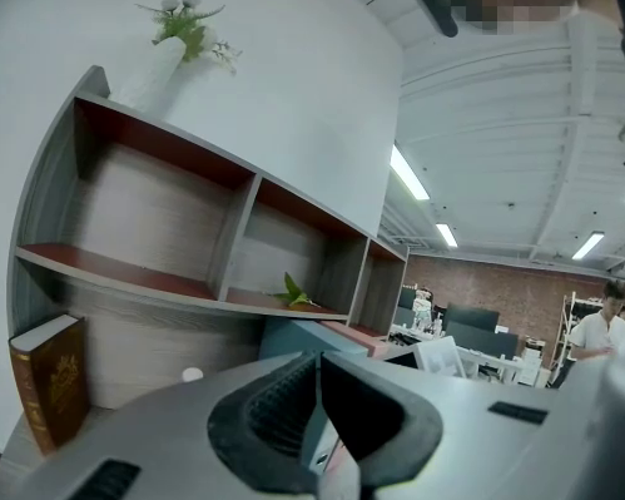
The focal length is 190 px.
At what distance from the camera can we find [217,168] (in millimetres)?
289

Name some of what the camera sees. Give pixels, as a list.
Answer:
- brown book (46, 380)

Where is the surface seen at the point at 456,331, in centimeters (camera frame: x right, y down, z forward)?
(163.3, 91.2, 171.7)

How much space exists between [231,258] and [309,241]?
283 mm

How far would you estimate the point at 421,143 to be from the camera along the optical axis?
187.5cm

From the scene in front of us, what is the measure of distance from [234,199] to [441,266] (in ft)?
17.500

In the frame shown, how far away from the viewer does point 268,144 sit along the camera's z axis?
0.432 m

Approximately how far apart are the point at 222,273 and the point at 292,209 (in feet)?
0.712

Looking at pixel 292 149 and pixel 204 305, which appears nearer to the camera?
pixel 204 305

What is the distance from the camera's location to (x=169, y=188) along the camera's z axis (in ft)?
1.000

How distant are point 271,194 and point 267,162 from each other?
0.135 metres

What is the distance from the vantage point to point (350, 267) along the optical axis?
1.589 feet

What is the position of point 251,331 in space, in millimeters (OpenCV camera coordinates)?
(-152, 201, 430)

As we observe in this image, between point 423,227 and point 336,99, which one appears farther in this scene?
point 423,227

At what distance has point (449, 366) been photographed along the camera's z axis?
0.145 metres

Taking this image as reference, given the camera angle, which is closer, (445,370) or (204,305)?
(445,370)

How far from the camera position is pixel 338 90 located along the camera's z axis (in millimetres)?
565

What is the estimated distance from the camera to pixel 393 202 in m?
3.356
